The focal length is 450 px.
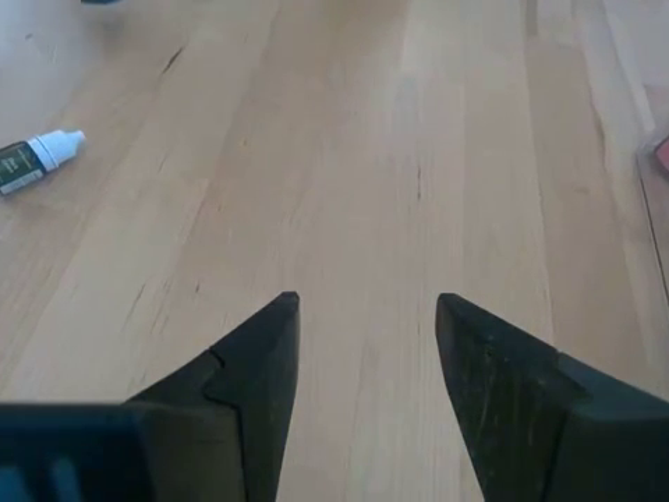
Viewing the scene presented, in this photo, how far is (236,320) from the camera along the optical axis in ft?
0.66

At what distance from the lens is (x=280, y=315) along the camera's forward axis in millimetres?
91

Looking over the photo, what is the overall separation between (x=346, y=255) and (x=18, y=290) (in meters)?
0.15

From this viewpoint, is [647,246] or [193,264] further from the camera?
[647,246]

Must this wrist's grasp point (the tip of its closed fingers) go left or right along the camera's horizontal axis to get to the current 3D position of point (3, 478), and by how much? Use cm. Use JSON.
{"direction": "left", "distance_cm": 3.3}

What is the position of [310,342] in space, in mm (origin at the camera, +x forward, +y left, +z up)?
(201, 11, -41)

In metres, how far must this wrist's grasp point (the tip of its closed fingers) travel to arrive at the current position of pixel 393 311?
0.11

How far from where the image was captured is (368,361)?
0.20m

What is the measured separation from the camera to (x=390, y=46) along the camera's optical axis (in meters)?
0.32

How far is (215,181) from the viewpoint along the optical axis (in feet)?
0.78

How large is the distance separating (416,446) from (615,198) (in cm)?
20.0

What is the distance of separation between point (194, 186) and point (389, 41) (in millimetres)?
185

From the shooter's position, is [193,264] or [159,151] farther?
[159,151]

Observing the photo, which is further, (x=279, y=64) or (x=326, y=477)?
(x=279, y=64)

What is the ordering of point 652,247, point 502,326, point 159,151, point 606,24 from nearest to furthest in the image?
point 502,326 < point 159,151 < point 652,247 < point 606,24

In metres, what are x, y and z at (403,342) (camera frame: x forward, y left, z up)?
(0.208, -0.031, -0.042)

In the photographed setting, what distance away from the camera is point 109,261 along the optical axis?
205mm

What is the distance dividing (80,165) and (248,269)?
0.349ft

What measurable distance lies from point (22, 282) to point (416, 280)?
0.18 m

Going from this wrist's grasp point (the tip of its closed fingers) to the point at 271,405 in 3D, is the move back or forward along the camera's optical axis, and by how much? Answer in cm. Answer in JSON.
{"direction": "back", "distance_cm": 3.3}

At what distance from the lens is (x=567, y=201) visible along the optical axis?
27.0 centimetres

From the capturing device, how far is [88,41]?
0.28 m

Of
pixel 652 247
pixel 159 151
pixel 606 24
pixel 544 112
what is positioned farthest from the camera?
pixel 606 24

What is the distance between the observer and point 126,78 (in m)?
0.27

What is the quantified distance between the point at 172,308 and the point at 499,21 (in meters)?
0.33

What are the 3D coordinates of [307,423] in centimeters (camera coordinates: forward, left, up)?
(18.3, 1.1, -7.0)

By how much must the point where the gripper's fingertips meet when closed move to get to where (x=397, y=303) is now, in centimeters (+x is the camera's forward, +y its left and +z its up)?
(10.8, -2.2, -0.7)
